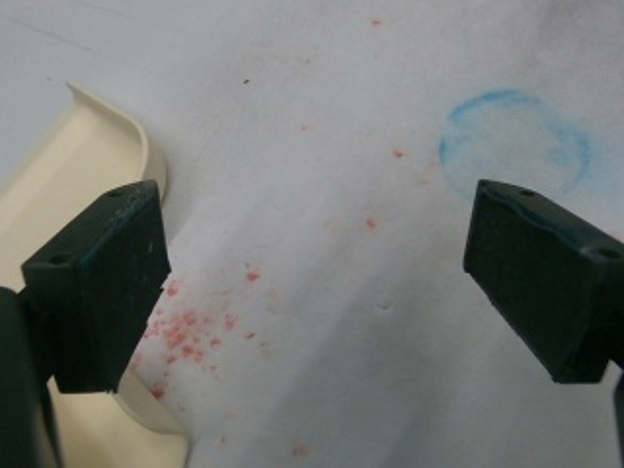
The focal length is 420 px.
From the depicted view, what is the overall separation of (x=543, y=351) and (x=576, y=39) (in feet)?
0.424

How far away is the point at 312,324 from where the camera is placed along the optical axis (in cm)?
13.8

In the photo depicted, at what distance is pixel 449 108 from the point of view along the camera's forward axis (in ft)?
0.520

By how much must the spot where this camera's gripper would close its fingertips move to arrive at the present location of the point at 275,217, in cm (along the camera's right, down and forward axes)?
(-1.4, -0.2, 5.1)

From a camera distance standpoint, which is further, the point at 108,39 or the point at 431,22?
the point at 108,39

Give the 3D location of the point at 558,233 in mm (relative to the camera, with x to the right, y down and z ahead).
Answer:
(44, 0, 77)

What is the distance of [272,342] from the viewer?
0.139 meters

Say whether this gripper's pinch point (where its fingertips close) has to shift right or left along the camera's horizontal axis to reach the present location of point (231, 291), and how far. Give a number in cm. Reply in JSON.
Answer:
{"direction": "left", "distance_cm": 2.9}

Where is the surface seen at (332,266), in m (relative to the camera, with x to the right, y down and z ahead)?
(0.007, 0.011, 0.144)

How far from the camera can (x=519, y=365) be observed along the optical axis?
0.385ft

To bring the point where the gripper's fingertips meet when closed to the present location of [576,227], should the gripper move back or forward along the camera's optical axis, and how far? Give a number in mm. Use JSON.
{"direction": "back", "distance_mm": 29}

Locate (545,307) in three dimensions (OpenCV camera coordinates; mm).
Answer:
(44, 14, 81)

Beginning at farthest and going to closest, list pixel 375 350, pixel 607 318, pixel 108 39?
1. pixel 108 39
2. pixel 375 350
3. pixel 607 318

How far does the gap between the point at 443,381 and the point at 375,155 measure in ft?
0.268

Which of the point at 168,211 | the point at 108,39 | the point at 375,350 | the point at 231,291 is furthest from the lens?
the point at 108,39

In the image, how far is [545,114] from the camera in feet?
0.482

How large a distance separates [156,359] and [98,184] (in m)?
0.091

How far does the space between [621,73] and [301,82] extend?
116 millimetres

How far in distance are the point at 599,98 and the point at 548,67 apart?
2.1 centimetres

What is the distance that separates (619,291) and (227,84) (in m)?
0.176

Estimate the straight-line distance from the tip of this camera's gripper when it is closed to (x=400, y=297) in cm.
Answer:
4.5

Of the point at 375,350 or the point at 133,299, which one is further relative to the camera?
the point at 375,350

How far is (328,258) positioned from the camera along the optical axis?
146 millimetres

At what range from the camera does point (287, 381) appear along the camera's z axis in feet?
0.433

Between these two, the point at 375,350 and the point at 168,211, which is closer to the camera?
the point at 375,350

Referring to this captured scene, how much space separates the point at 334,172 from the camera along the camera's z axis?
0.160 m

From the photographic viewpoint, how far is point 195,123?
0.632 ft
